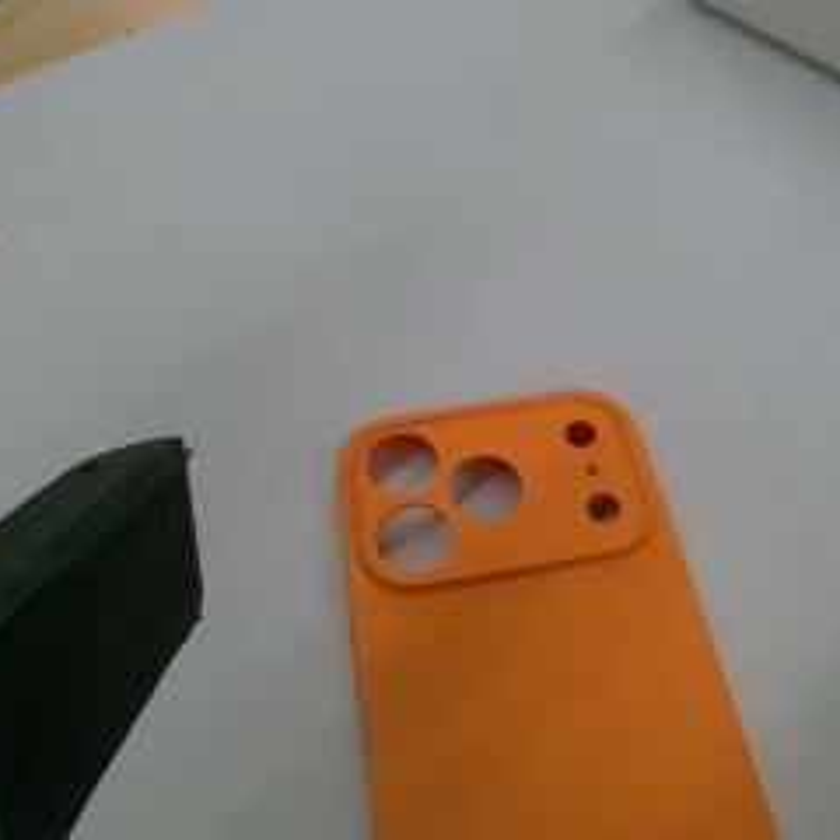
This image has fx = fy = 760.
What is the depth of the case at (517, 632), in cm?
16.2
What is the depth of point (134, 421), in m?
0.20
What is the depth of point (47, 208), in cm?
24.1
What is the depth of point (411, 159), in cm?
25.6
